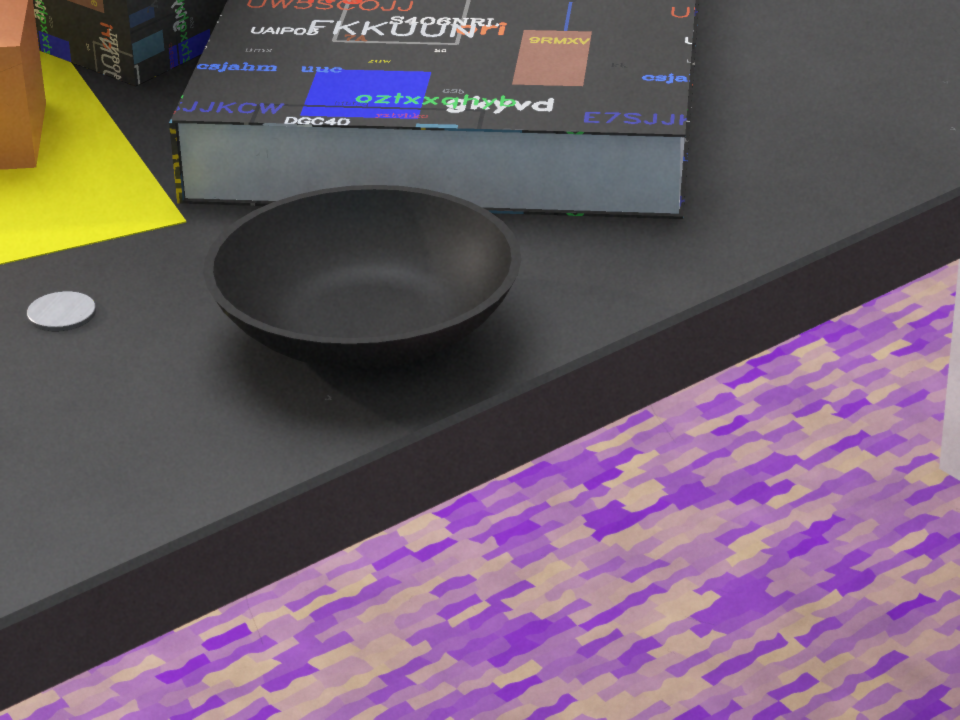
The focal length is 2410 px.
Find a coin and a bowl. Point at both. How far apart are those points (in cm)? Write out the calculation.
Coin: pixel (61, 311), depth ≈ 75.4 cm
Bowl: pixel (362, 274), depth ≈ 76.5 cm
Offset in the image plane ≈ 9.4 cm
Depth offset = 76.5 − 75.4 = 1.1 cm
Total distance = √(offset in the image plane² + depth offset²) = √(9.4² + 1.1²) = 9.5 cm
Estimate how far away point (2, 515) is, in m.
0.666
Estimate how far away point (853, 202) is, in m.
0.807
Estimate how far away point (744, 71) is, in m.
0.894
